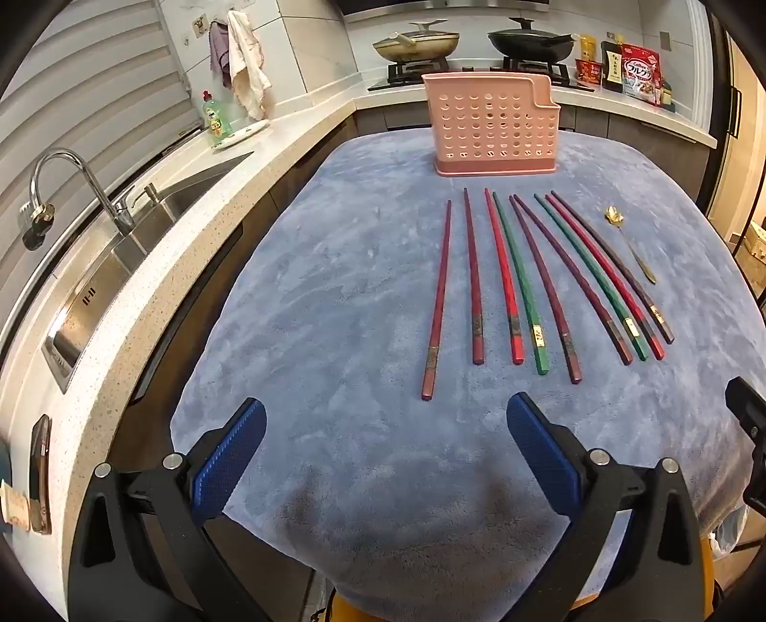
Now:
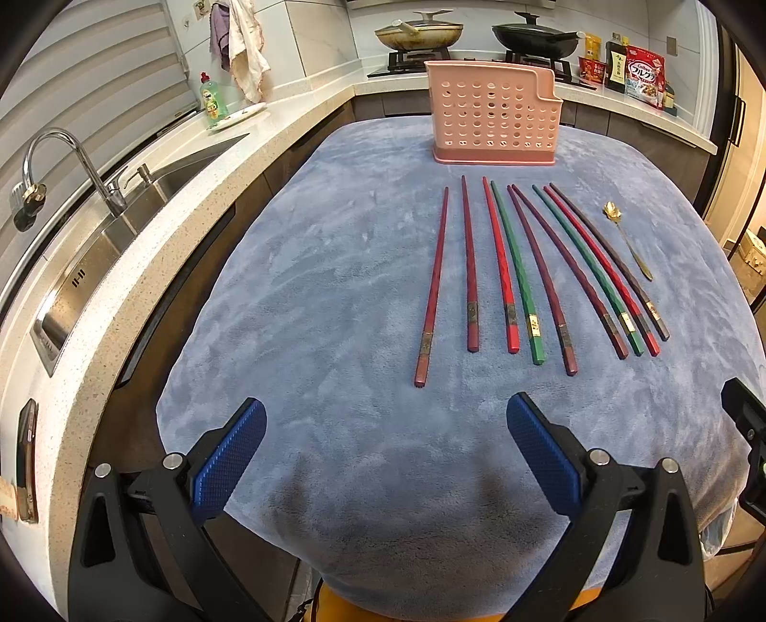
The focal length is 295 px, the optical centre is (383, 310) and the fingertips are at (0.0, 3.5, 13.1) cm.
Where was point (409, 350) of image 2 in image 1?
[416, 364]
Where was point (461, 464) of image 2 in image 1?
[468, 474]
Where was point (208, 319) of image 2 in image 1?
[219, 338]
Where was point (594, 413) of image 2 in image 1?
[599, 419]
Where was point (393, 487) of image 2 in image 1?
[402, 497]
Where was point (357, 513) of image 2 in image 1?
[367, 523]
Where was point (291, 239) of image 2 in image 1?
[298, 257]
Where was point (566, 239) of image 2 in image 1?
[569, 247]
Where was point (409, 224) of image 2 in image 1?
[413, 239]
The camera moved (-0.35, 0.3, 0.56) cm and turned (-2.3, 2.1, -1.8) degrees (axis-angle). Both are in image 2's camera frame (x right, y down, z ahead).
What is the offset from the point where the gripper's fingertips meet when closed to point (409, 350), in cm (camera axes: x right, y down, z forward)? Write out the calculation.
Same point in image 1: (416, 364)
Lens distortion: small
Without the rotation = (416, 364) rotated by (2.3, -2.1, 1.8) degrees = (403, 353)
Shift in x = 403 - 409 = -6 px, too small to triangulate
Estimated depth: about 20.8 cm
Right of the camera = (x - centre x) * depth / focal length = (409 - 383) * 20.8 / 295 = 1.8 cm
Down from the camera = (y - centre y) * depth / focal length = (350 - 310) * 20.8 / 295 = 2.8 cm
From the fingertips = (right, down, depth) - fingertips = (1.8, 2.8, 20.8) - (0.0, 3.5, 13.1) = (1.8, -0.7, 7.7) cm
Would the fingertips close on that exact spot? no
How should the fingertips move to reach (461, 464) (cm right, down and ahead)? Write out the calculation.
Same point in image 1: (468, 474)
Lens distortion: too large to triangulate
Estimated depth: about 15.6 cm
Right of the camera: about 4.7 cm
Down from the camera: about 9.3 cm
From the fingertips = (right, down, depth) - fingertips = (4.7, 9.3, 15.6) - (0.0, 3.5, 13.1) = (4.7, 5.8, 2.5) cm
Would the fingertips close on that exact spot? no
